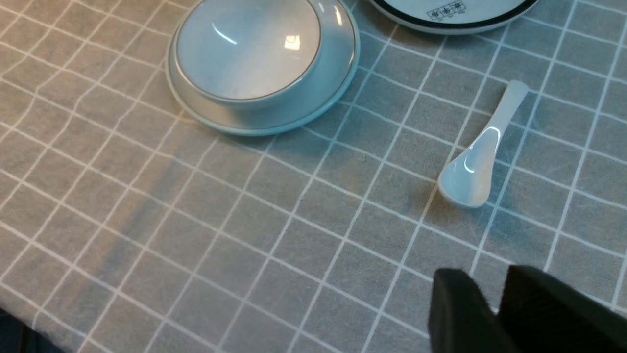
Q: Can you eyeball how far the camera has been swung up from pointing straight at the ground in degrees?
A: 25
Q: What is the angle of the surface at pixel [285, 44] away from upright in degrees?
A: 85
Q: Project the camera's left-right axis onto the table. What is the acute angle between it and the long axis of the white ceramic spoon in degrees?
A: 60
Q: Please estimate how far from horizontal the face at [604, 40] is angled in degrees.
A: 0
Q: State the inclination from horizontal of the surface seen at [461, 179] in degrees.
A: 10
